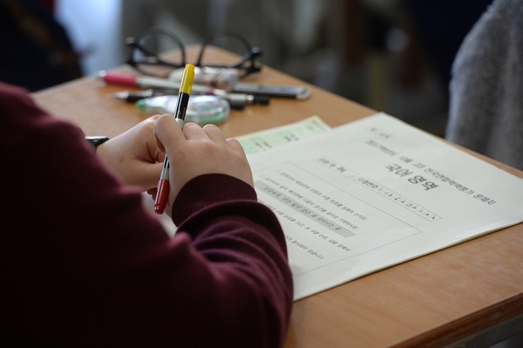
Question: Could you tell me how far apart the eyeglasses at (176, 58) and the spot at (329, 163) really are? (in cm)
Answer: Roughly 36.9 cm

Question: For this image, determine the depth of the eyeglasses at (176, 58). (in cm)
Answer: Roughly 128.9 cm

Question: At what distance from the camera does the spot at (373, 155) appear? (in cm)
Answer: Roughly 98.7 cm

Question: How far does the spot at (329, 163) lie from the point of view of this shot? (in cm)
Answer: Roughly 97.4 cm

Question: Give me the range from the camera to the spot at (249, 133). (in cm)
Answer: Roughly 105.7 cm

